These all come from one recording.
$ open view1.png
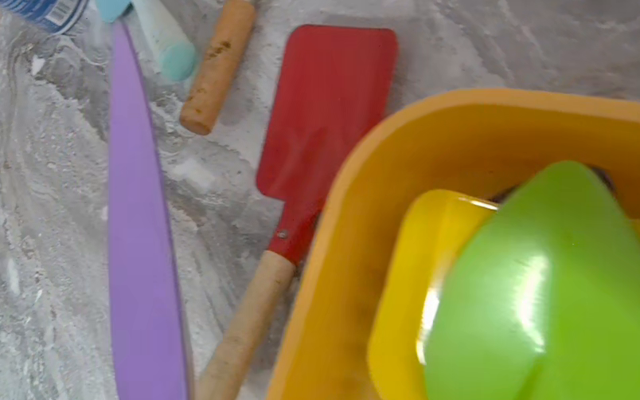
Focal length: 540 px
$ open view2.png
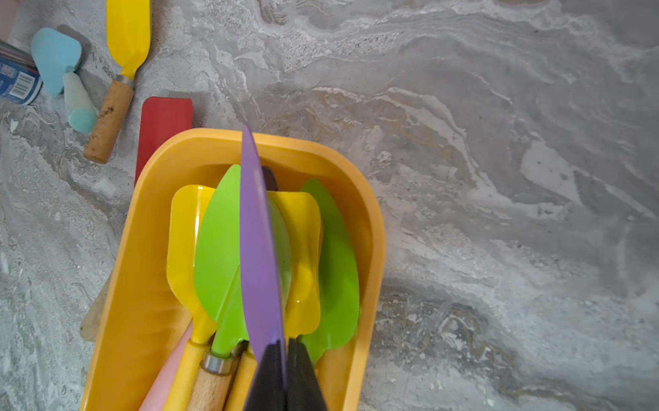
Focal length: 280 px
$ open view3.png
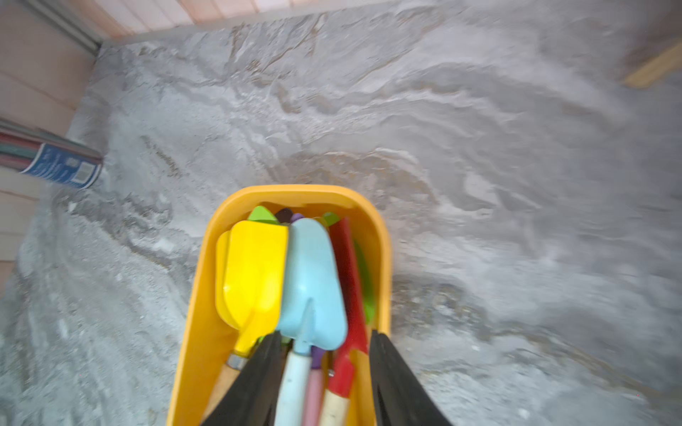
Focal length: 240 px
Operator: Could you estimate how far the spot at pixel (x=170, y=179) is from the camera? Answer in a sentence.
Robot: The spot at pixel (x=170, y=179) sits 340 millimetres from the camera.
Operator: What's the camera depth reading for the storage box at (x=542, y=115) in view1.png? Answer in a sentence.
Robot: The range from the camera to the storage box at (x=542, y=115) in view1.png is 193 millimetres.
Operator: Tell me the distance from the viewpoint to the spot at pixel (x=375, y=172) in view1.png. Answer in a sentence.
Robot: In camera coordinates, the spot at pixel (x=375, y=172) in view1.png has a depth of 215 millimetres.
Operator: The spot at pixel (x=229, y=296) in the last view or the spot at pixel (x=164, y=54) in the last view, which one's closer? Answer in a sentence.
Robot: The nearer to the camera, of the spot at pixel (x=164, y=54) in the last view and the spot at pixel (x=229, y=296) in the last view, is the spot at pixel (x=229, y=296) in the last view.
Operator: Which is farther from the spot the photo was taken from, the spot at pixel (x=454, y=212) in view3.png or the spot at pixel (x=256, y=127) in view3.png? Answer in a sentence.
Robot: Ranking the spot at pixel (x=454, y=212) in view3.png and the spot at pixel (x=256, y=127) in view3.png by depth, the farther comes out as the spot at pixel (x=256, y=127) in view3.png.
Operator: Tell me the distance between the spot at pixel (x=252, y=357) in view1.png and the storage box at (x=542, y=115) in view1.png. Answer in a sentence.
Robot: The straight-line distance between the spot at pixel (x=252, y=357) in view1.png and the storage box at (x=542, y=115) in view1.png is 157 millimetres.
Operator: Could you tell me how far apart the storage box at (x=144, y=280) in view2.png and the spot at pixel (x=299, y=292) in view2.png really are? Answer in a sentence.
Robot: The real-world distance between the storage box at (x=144, y=280) in view2.png and the spot at pixel (x=299, y=292) in view2.png is approximately 114 millimetres.
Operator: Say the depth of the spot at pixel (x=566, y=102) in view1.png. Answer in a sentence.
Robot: The depth at the spot at pixel (x=566, y=102) in view1.png is 184 millimetres.
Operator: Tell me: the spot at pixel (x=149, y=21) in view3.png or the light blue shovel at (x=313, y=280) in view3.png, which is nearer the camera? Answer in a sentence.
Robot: Between the spot at pixel (x=149, y=21) in view3.png and the light blue shovel at (x=313, y=280) in view3.png, the one that comes first in depth is the light blue shovel at (x=313, y=280) in view3.png.
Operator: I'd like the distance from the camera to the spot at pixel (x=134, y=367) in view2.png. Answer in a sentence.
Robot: Along the camera's viewing axis, the spot at pixel (x=134, y=367) in view2.png is 185 millimetres out.
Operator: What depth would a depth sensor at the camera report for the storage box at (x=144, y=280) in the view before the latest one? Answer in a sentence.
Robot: The distance between the camera and the storage box at (x=144, y=280) in the view before the latest one comes out to 184 millimetres.
